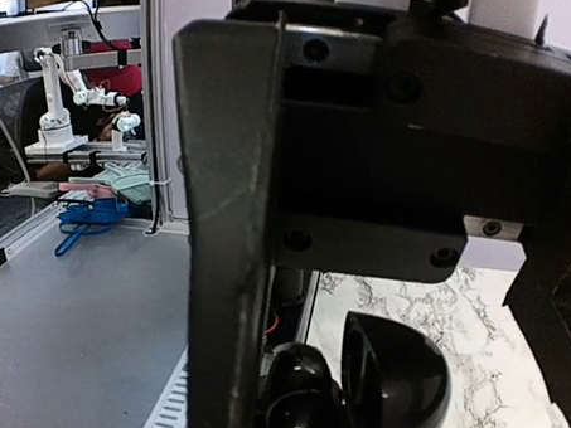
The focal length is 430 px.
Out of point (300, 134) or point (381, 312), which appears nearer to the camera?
point (300, 134)

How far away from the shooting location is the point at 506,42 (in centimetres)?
8.4

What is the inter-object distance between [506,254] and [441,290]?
18.4 centimetres

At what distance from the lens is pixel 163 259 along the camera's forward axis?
64.3cm

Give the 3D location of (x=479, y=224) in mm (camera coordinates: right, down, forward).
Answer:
(55, 3, 114)

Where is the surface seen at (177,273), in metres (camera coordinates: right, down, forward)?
(-0.156, 0.085, 0.607)

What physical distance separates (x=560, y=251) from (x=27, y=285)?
2.128 feet

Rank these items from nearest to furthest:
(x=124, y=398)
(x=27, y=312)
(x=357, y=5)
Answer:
(x=357, y=5), (x=124, y=398), (x=27, y=312)

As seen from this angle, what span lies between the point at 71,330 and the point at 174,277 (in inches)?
6.71

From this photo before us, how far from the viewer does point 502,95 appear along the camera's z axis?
8.0cm

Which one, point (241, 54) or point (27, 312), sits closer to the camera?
point (241, 54)

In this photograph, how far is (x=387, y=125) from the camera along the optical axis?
0.316 ft

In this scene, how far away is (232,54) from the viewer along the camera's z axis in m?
0.069

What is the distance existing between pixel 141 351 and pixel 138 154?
0.773 m

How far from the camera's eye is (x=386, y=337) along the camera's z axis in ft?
0.260

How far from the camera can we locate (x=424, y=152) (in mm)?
99

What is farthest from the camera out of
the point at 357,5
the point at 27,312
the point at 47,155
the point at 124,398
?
the point at 47,155

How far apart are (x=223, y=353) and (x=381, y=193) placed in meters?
0.070

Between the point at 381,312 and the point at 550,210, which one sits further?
the point at 381,312

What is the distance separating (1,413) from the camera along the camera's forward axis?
0.340 metres

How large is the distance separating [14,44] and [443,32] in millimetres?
924

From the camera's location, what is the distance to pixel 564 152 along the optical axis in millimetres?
85

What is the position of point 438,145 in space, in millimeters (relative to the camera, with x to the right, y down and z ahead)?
(36, -16, 97)
